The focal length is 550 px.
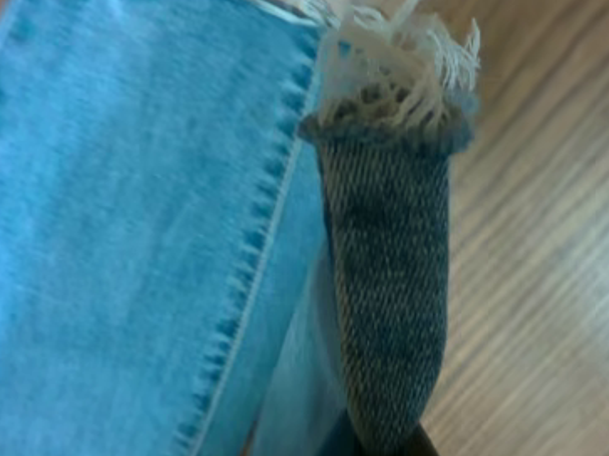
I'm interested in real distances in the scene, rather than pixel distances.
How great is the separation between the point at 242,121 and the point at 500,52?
98mm

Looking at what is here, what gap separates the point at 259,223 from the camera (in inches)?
8.96

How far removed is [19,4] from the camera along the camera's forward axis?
211 millimetres

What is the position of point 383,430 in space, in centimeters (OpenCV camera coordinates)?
(1.2, 3.0, 8.0)

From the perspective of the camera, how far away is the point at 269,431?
26.2 cm

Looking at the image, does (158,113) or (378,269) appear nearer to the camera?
(378,269)

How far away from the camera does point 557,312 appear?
8.64 inches

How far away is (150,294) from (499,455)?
182 mm

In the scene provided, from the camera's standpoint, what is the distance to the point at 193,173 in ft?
0.736

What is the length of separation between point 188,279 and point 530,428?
0.567ft

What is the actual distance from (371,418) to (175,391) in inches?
8.19

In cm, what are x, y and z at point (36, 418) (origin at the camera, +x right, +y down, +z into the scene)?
(-13.4, 9.6, 29.1)

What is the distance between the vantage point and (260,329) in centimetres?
24.8

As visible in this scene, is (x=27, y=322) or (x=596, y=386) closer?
(x=596, y=386)

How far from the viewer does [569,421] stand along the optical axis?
0.787ft

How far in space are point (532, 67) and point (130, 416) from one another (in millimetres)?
244

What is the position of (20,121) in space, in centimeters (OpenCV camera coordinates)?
(-10.9, -4.1, 22.8)

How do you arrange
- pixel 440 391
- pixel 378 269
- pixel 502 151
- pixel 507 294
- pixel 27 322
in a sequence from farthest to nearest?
pixel 27 322 > pixel 440 391 > pixel 507 294 > pixel 502 151 > pixel 378 269

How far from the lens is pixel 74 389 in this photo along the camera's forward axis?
0.916ft

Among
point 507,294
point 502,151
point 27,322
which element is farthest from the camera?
point 27,322

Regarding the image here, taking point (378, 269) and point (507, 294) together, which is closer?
point (378, 269)

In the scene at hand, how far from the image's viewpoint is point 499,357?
0.233 meters

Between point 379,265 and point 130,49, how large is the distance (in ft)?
0.537
